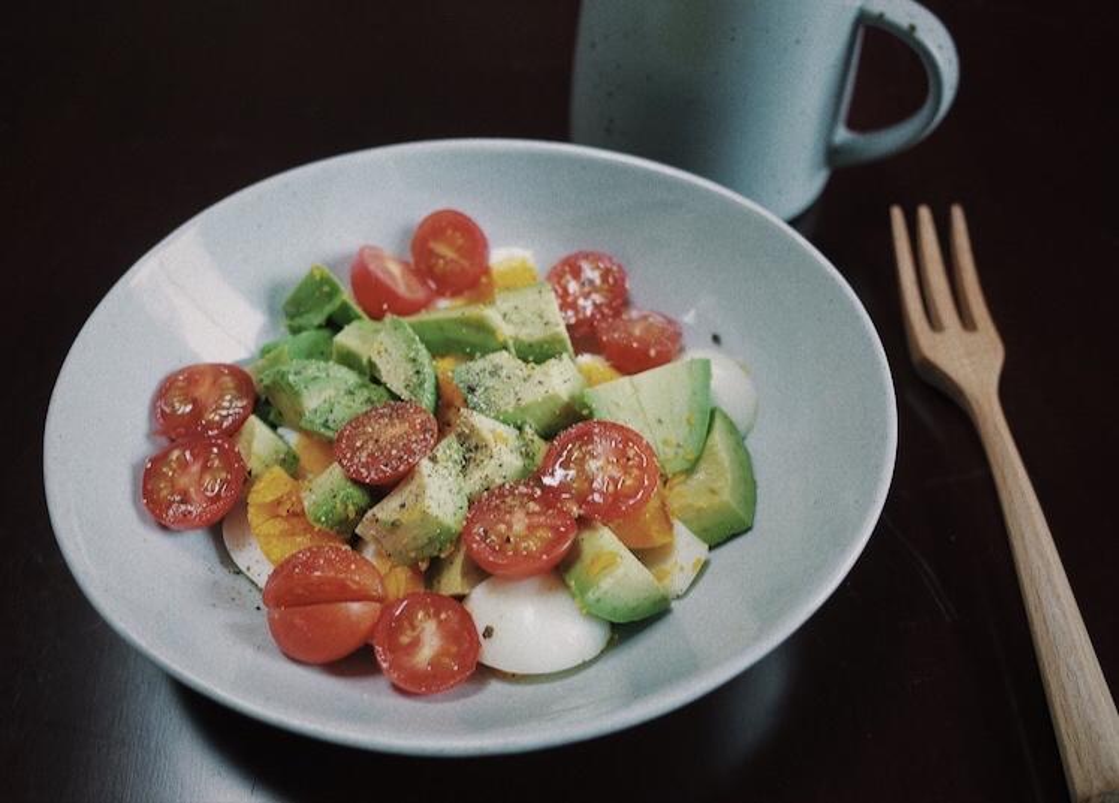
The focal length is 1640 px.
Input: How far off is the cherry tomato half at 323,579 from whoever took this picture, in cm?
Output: Approx. 38.1 cm
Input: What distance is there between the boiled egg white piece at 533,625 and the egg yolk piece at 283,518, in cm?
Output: Approx. 7.2 cm
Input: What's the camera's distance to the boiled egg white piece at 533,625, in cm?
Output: Approx. 38.2 cm
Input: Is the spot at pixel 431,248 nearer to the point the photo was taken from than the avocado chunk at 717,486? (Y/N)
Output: N
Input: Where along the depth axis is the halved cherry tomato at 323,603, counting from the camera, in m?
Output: Approx. 0.378 m
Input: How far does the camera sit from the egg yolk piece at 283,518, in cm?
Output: Approx. 41.0 cm
